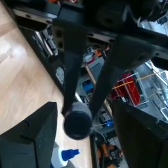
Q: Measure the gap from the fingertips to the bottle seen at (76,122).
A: 1.2 cm
